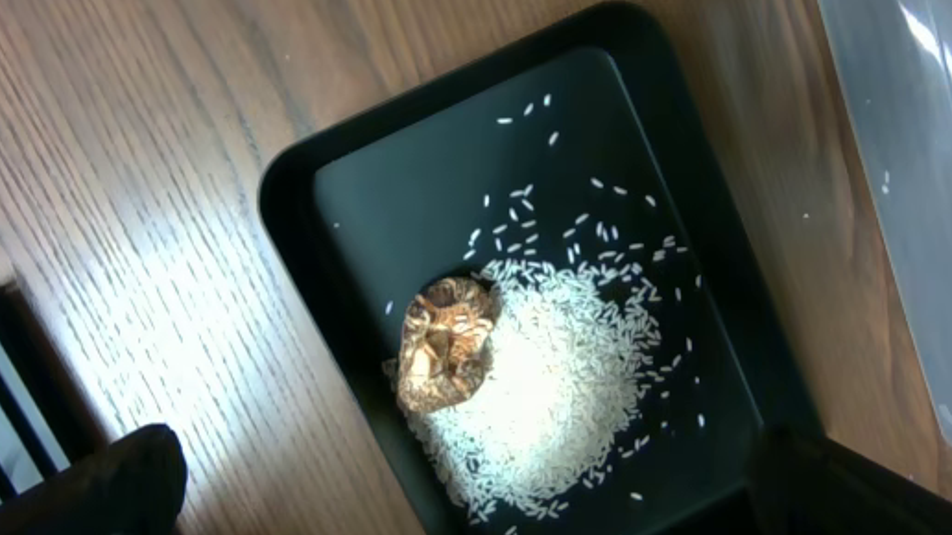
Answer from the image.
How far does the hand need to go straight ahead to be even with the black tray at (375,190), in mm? 195
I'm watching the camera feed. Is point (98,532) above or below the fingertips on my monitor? below
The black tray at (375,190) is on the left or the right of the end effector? left
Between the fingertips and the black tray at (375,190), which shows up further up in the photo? the black tray at (375,190)
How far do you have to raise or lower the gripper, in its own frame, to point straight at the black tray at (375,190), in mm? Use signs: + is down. 32
